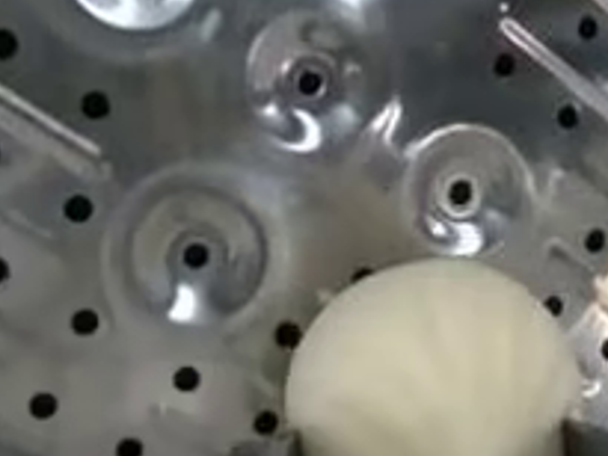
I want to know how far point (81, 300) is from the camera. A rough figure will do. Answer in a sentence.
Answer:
Looking through the camera, point (81, 300) is about 10 inches away.
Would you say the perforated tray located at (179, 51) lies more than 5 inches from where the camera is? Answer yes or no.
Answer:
yes
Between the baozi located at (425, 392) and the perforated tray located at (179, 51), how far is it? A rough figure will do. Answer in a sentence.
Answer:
Measured point to point, the perforated tray located at (179, 51) and the baozi located at (425, 392) are 4 inches apart.
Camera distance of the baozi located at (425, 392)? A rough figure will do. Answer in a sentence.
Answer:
The picture puts the baozi located at (425, 392) at a depth of 9 inches.
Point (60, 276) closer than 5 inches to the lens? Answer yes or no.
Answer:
no
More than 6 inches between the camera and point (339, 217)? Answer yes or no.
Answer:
yes
